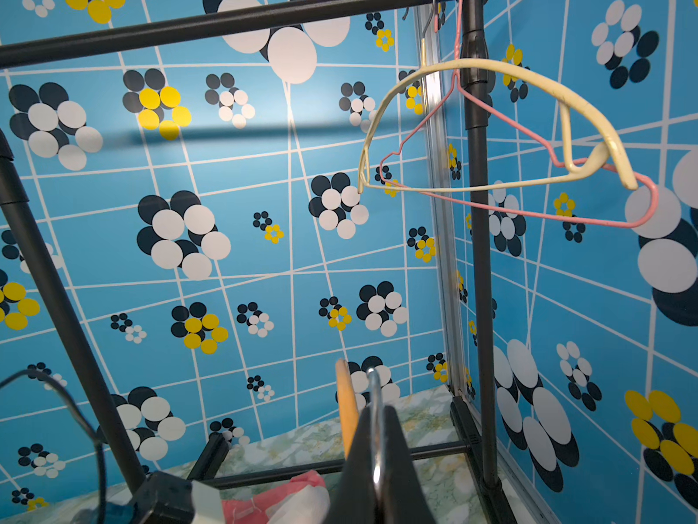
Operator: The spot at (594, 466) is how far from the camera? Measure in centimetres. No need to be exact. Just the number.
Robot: 38
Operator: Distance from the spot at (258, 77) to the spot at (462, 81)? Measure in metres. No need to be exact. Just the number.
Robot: 0.42
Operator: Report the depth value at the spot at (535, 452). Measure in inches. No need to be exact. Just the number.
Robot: 20
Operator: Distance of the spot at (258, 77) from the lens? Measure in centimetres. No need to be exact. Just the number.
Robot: 57
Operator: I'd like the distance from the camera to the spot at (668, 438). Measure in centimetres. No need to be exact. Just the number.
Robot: 27
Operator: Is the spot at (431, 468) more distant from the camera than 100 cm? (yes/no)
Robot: no
